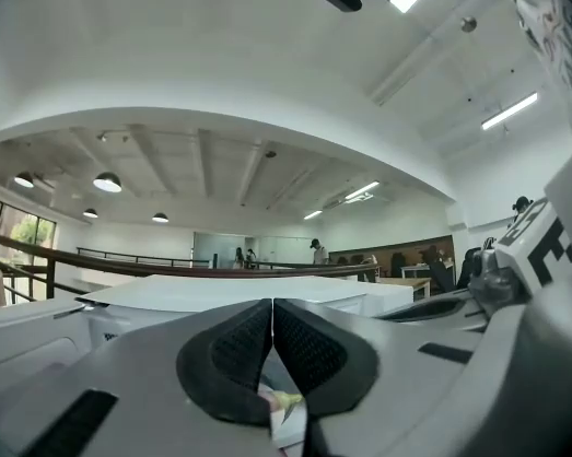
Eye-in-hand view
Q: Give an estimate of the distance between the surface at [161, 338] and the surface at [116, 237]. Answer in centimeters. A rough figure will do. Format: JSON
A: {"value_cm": 598}
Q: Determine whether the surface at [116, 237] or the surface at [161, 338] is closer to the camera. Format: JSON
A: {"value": "surface at [161, 338]"}
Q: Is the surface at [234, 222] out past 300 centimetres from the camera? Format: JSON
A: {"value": true}
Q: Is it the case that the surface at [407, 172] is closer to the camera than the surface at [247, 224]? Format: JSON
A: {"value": true}
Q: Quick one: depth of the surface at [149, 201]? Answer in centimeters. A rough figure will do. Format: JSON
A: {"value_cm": 394}
